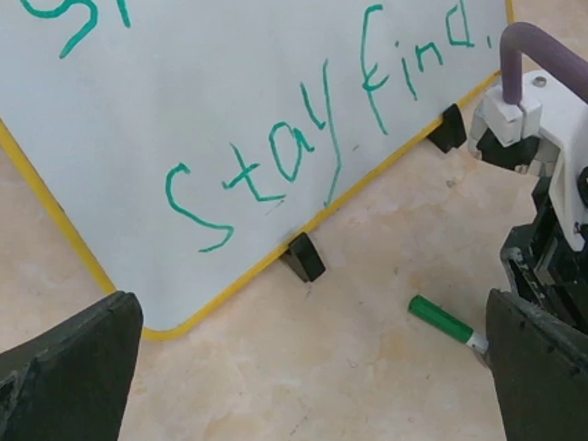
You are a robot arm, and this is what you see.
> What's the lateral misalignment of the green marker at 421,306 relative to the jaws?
It comes to 6.9 cm to the right.
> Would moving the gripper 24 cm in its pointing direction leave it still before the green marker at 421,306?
no
